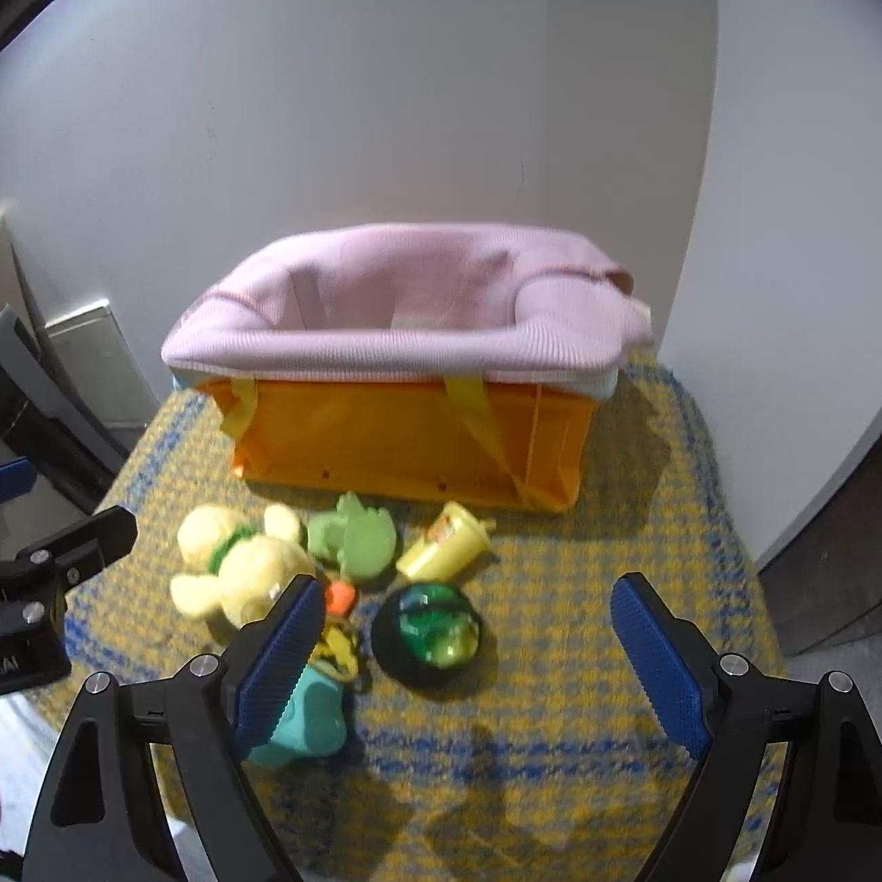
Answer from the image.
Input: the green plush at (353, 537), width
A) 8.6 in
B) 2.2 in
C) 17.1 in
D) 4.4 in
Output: B) 2.2 in
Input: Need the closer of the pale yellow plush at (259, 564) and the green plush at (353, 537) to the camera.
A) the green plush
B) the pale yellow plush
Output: B) the pale yellow plush
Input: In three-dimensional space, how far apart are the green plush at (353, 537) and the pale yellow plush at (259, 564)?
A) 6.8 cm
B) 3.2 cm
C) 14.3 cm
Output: A) 6.8 cm
